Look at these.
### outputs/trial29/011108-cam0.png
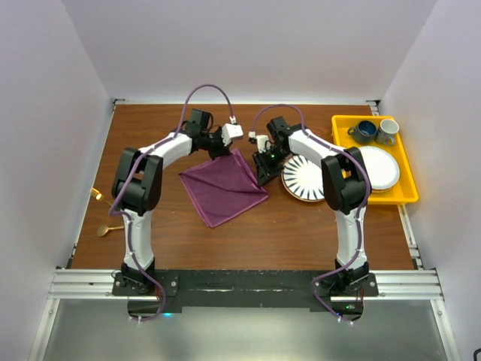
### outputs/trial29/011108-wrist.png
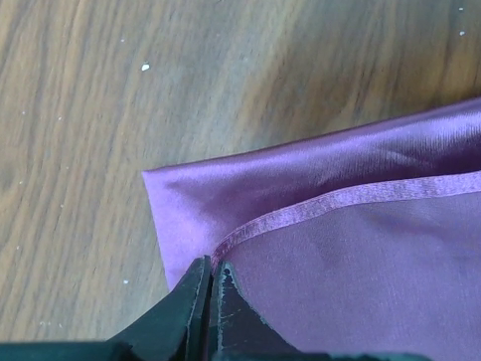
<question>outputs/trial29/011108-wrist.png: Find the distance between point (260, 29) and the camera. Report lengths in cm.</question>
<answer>The distance between the camera and point (260, 29) comes out to 20.0 centimeters.</answer>
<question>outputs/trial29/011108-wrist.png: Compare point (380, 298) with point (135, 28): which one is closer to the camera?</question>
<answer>Of point (135, 28) and point (380, 298), the one nearer the lens is point (380, 298).</answer>
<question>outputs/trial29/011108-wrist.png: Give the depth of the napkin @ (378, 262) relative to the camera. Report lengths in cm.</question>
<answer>The camera sees the napkin @ (378, 262) at a depth of 17.1 centimeters.</answer>
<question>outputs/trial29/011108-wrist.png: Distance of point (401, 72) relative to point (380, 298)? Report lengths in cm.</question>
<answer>The segment joining point (380, 298) and point (401, 72) has a length of 10.8 centimeters.</answer>
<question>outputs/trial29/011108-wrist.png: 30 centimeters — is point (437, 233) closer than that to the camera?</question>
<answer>yep</answer>
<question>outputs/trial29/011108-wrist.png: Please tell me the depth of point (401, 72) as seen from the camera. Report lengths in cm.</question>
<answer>Point (401, 72) has a depth from the camera of 19.1 centimeters.</answer>
